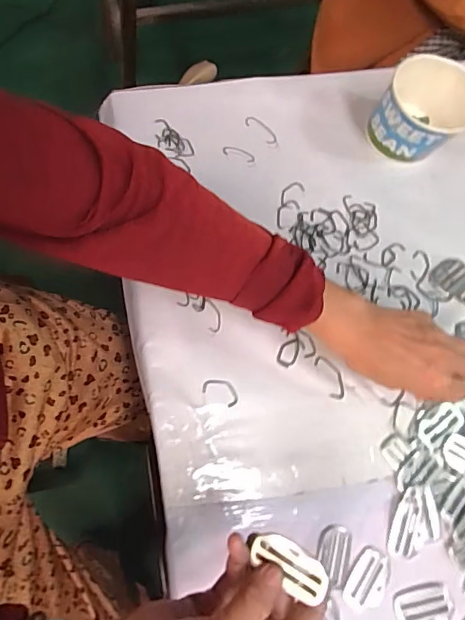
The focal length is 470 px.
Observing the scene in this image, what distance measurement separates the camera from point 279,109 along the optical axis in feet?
1.781

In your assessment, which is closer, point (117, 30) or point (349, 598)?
point (349, 598)

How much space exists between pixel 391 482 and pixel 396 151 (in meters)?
0.340

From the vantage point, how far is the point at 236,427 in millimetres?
446

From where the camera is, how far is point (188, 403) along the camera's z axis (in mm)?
441

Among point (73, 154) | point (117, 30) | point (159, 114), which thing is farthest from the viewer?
point (117, 30)

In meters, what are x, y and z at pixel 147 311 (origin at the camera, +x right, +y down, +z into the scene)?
(-0.091, -0.003, 0.465)

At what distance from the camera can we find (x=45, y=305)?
1.688 ft

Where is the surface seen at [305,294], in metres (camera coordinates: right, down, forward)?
(0.050, -0.017, 0.379)

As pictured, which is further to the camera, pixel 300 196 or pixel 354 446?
pixel 300 196

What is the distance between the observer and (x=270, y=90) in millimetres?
546

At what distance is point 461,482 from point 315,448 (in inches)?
5.11

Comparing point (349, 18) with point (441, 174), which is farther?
point (349, 18)

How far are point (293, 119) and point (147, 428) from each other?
2.014 ft

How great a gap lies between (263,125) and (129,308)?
0.265 m

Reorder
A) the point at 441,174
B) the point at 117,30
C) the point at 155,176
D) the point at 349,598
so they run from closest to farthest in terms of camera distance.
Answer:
the point at 155,176, the point at 349,598, the point at 441,174, the point at 117,30

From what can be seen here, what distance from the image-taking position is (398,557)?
1.482 ft

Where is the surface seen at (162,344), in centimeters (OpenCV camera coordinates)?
(-7.4, 2.9, 45.0)

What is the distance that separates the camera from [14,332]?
1.468 feet

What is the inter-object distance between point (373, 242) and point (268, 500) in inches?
11.15

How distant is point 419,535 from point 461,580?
0.154 feet

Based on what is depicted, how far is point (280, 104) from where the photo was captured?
54.5 cm

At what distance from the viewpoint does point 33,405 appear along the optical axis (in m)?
0.452
